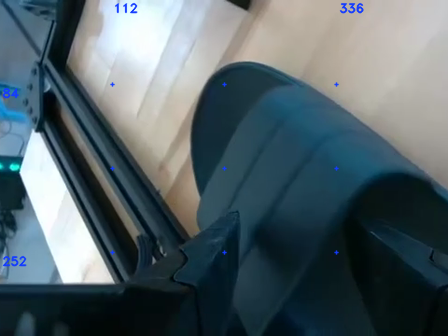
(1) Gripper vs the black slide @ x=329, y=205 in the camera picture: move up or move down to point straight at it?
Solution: It has to go up to point at the black slide @ x=329, y=205.
